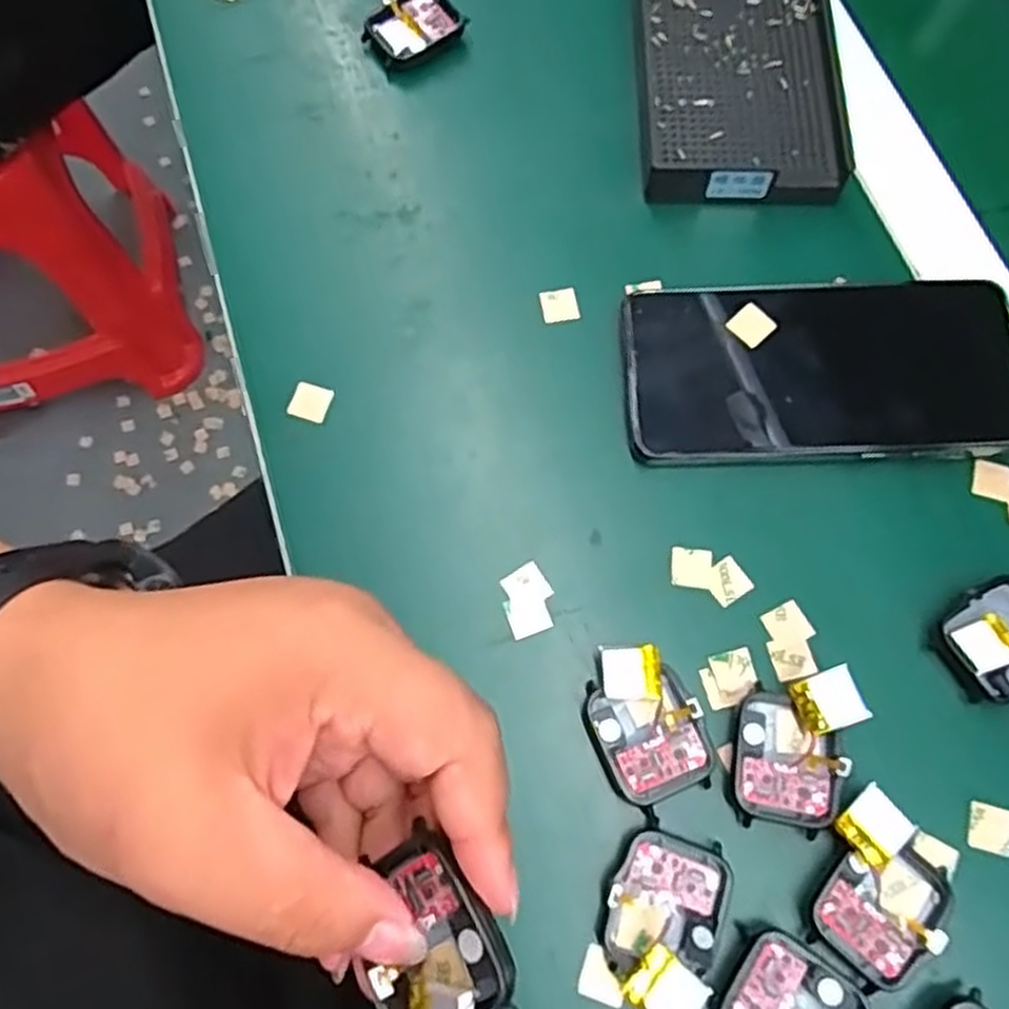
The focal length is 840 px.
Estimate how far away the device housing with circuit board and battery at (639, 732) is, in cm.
30.3
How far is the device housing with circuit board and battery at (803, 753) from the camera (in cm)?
29.7
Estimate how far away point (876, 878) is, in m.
0.276
